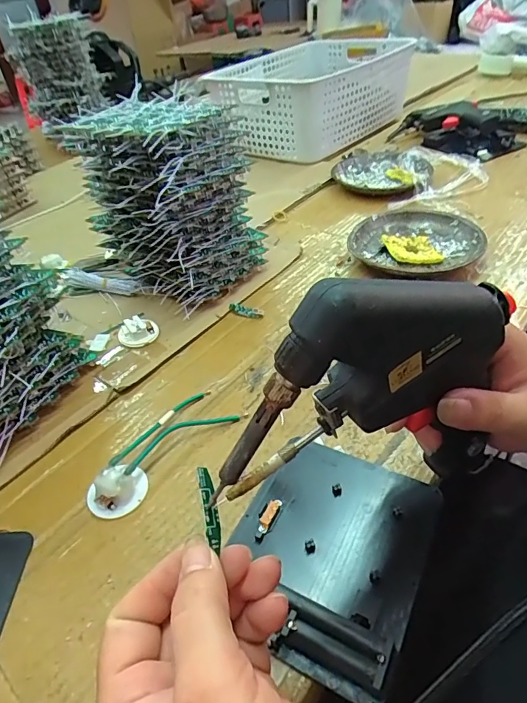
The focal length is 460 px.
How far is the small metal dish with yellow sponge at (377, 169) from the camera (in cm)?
72.2
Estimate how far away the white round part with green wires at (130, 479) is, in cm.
35.1
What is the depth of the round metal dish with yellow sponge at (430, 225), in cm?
54.2
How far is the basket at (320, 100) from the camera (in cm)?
88.7
